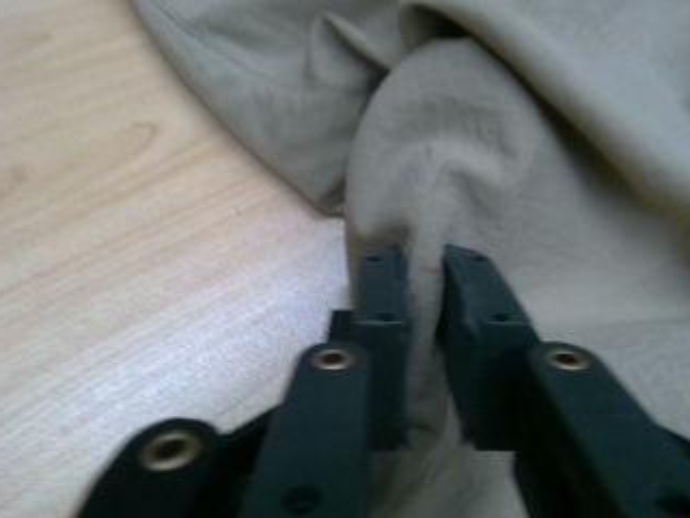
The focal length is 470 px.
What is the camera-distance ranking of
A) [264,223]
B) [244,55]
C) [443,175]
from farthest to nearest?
[244,55] → [264,223] → [443,175]

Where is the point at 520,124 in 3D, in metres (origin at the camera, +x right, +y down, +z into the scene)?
(0.044, -0.034, 0.114)

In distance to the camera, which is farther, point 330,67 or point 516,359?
point 330,67

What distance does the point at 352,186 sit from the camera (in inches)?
4.65

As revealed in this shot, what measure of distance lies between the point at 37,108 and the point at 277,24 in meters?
0.089

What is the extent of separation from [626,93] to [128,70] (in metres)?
0.171

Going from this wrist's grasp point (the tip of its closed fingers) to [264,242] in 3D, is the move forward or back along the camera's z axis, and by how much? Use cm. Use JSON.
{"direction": "forward", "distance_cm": 3.3}

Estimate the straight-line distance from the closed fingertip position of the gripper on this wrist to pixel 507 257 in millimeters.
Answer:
29

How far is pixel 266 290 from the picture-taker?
0.452 feet

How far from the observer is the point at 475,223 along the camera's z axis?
0.367 ft

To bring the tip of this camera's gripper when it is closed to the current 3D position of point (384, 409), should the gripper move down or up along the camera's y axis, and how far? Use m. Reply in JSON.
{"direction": "down", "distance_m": 0.017}

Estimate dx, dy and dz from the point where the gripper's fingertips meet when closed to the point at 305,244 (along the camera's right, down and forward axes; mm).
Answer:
(-29, -12, 33)

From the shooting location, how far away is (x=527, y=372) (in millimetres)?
68

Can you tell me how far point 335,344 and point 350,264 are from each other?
0.057m

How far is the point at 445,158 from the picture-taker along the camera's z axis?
0.107 metres

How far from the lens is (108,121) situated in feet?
0.549

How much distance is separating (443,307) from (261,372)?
56 mm

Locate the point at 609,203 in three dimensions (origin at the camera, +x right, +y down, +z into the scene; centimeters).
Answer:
(8.1, -1.7, 13.8)

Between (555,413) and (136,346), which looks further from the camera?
(136,346)

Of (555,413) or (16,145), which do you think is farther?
(16,145)

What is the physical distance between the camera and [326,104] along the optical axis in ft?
0.509

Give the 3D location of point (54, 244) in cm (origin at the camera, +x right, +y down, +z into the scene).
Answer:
(-8.5, -0.4, 14.3)

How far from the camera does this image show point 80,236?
0.145 meters

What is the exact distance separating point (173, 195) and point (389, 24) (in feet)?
0.290

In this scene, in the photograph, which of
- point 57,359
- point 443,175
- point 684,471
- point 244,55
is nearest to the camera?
point 684,471

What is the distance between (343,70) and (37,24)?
5.04 inches

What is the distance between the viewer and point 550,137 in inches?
4.83
